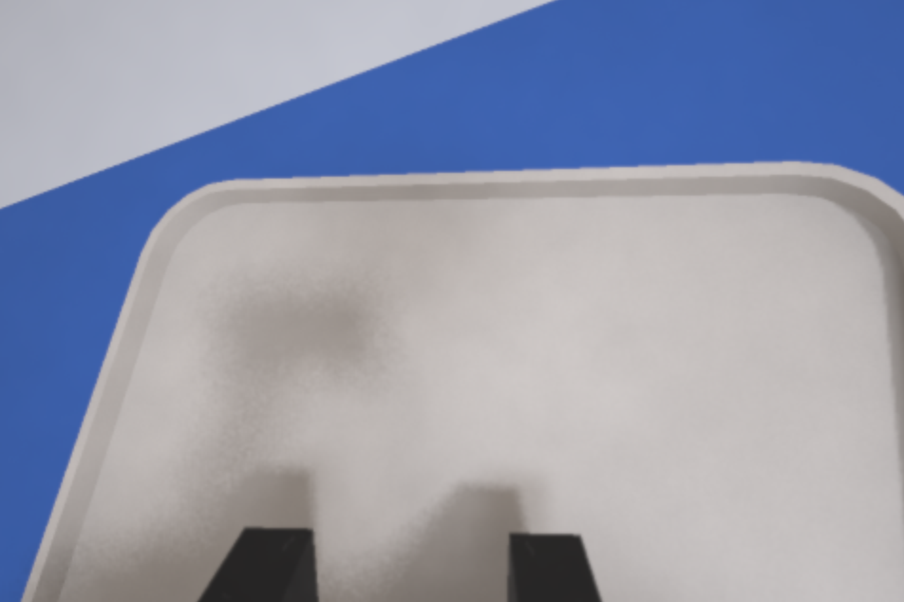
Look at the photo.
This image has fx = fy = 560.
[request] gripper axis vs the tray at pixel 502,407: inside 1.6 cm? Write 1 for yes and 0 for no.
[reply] 0
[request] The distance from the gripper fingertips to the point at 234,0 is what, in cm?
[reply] Approximately 24.3 cm
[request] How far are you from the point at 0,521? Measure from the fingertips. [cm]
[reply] Approximately 15.5 cm
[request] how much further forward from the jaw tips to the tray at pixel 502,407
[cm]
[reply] Approximately 4.3 cm
